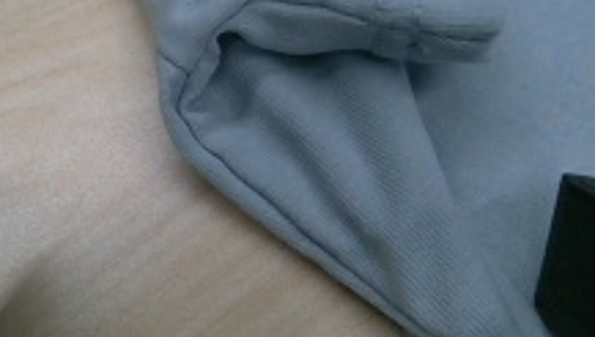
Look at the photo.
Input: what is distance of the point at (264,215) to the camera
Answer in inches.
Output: The depth is 4 inches.
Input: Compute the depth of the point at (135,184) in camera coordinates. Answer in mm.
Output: It's roughly 105 millimeters from the lens.
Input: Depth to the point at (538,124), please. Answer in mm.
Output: It's roughly 112 millimeters from the lens.
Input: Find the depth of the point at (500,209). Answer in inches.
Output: 4 inches or so.
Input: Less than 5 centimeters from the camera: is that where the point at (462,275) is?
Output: No
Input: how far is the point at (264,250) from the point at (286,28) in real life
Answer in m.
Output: I'd say 0.04 meters.
